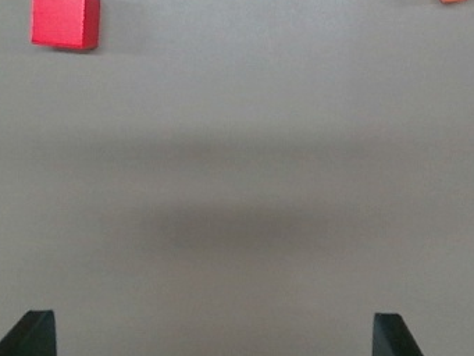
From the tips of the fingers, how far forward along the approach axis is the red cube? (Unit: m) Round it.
Approximately 0.33 m.
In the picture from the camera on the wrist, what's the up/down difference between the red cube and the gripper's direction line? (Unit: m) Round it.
Up by 0.13 m.
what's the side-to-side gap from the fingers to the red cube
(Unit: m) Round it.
Left by 0.16 m.
